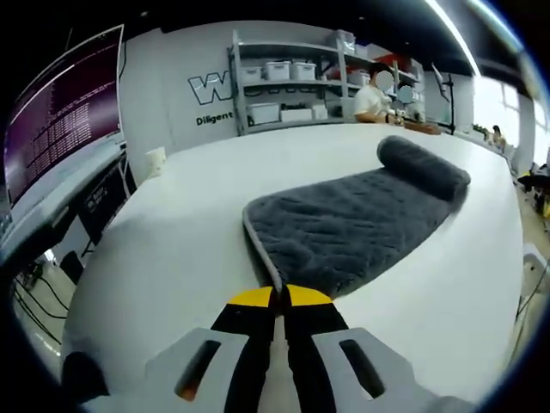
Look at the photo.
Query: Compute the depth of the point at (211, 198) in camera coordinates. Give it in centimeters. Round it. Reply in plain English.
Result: Roughly 30 centimeters from the viewpoint.
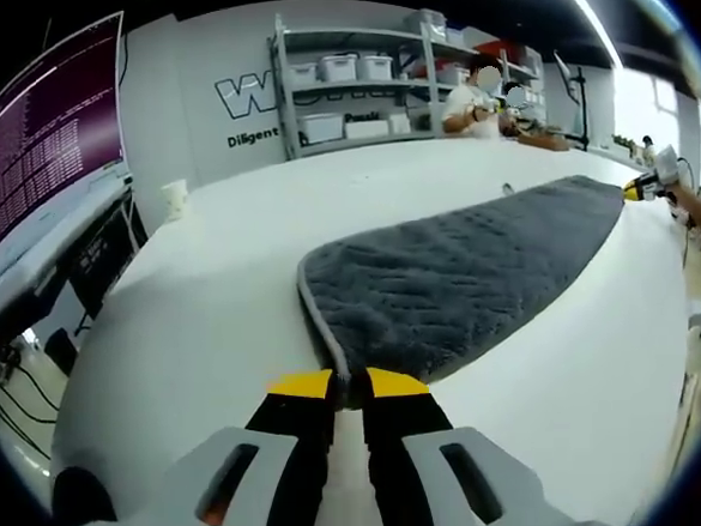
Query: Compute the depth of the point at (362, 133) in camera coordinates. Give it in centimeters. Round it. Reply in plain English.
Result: Roughly 228 centimeters from the viewpoint.
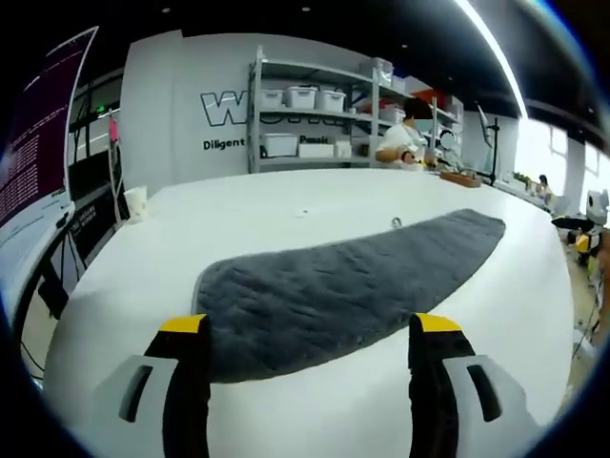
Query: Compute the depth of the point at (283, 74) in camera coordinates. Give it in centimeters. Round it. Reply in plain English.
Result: Roughly 196 centimeters from the viewpoint.
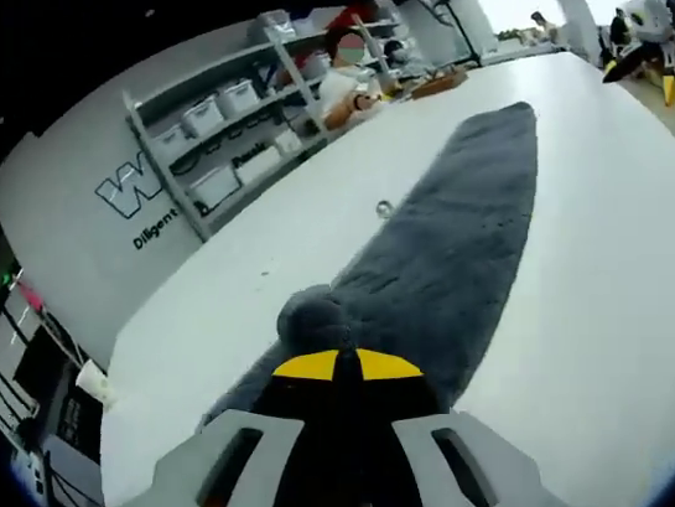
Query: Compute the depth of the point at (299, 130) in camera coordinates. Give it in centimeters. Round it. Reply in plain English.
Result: Roughly 269 centimeters from the viewpoint.
